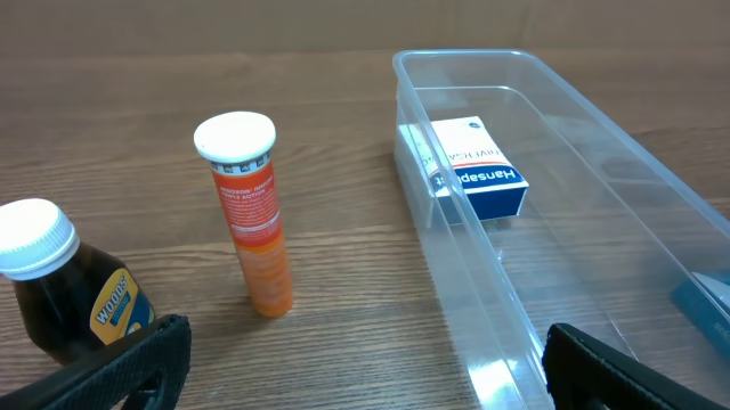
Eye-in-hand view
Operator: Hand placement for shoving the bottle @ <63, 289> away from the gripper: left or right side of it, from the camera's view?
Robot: right
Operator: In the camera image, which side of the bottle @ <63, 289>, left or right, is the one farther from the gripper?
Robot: left
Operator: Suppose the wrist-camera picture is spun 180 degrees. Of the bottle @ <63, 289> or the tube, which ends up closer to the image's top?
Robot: the bottle
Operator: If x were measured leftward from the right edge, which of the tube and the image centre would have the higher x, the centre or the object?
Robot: the object
